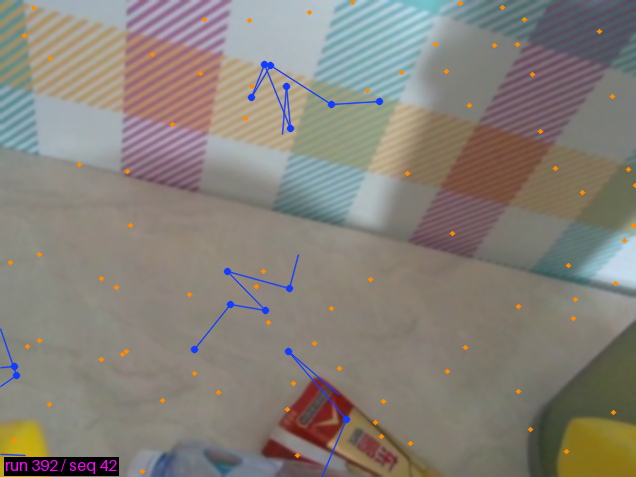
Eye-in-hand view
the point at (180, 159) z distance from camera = 0.553 m
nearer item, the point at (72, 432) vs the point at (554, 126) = The point at (72, 432)
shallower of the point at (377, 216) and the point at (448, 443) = The point at (448, 443)
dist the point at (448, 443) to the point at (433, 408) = 0.034 m
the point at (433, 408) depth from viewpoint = 0.471 m
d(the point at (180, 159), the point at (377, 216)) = 0.235 m
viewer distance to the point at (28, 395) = 0.370 m
